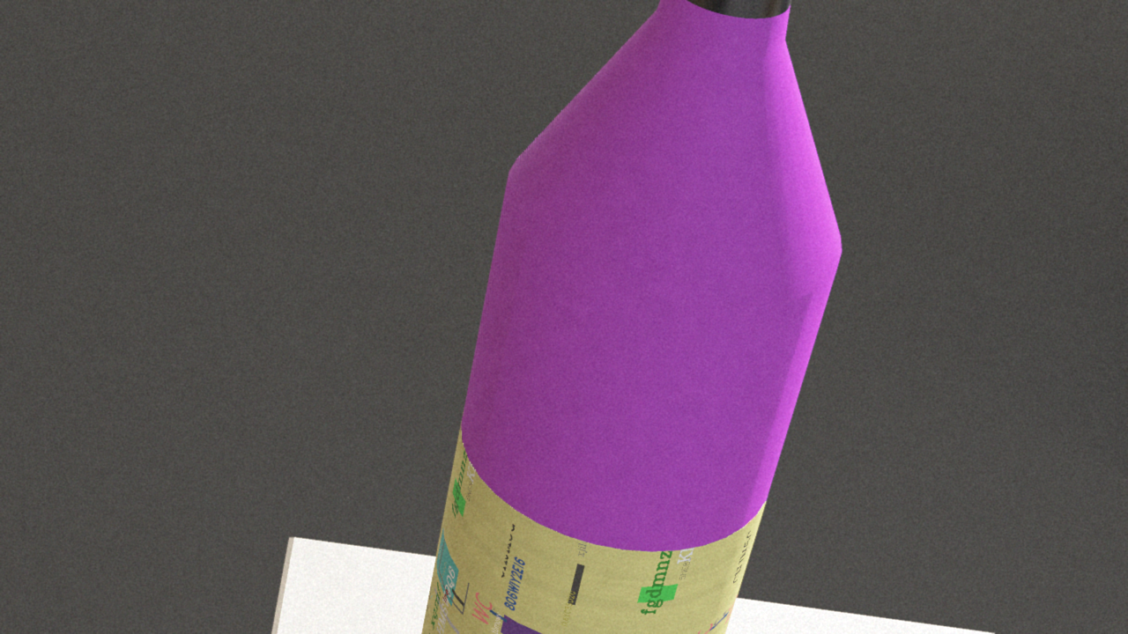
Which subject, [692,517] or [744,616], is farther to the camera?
[744,616]

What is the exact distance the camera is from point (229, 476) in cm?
197.7

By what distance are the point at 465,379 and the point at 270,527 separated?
0.35 metres

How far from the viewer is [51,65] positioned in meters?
2.61

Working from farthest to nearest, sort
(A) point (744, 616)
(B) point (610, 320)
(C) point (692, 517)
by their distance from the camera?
(A) point (744, 616)
(C) point (692, 517)
(B) point (610, 320)

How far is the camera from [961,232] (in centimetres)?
268.5

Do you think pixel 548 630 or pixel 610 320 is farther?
pixel 548 630

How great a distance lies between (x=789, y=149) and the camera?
0.47 m

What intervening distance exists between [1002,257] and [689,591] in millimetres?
2201

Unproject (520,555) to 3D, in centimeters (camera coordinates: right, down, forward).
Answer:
(-1.2, 6.3, 51.8)

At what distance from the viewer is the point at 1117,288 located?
8.636 ft

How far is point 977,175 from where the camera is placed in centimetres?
283.5

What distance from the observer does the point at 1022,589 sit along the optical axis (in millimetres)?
2057

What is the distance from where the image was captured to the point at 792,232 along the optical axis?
474mm

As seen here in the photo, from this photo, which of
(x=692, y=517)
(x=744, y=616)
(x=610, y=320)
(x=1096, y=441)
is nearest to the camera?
(x=610, y=320)

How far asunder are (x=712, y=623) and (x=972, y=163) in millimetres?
2410

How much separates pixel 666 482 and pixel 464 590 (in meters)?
0.08

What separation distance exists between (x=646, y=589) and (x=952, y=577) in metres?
1.60

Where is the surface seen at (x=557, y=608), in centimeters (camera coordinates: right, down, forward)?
(-0.2, 7.8, 52.1)

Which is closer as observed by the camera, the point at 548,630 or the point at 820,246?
the point at 820,246

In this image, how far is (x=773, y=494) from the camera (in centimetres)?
211.6

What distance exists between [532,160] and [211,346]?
1710mm

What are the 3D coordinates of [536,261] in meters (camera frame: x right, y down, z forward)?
(-0.007, -0.014, 0.479)
